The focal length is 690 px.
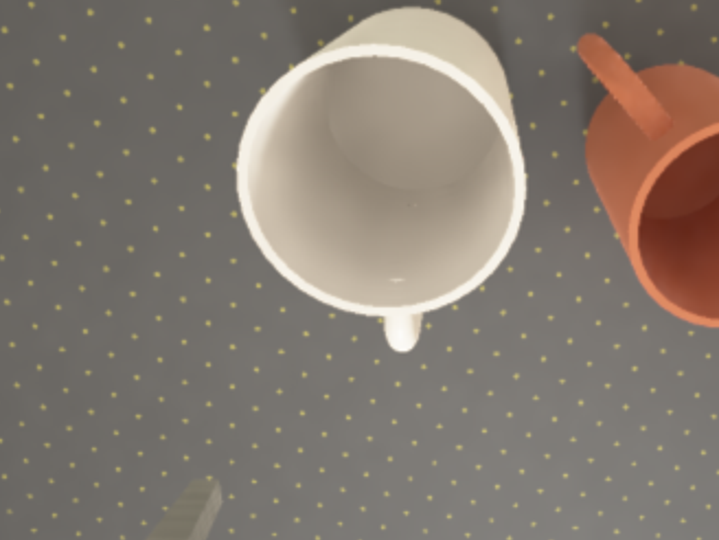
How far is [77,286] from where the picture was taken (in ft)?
1.24

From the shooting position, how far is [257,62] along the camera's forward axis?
31.2 cm

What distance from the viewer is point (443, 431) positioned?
385 millimetres

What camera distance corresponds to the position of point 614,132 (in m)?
0.26

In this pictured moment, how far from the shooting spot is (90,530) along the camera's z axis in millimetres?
449

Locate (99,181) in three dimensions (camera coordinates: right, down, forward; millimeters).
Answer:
(-118, -43, 350)

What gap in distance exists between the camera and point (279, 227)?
0.23 metres

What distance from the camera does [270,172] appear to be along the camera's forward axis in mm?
235

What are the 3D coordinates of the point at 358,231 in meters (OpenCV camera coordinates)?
(0.001, -0.015, 0.271)

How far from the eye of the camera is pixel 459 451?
1.278 feet

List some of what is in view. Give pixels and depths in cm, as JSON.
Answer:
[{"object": "mug", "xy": [386, 170], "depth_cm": 32.0}]
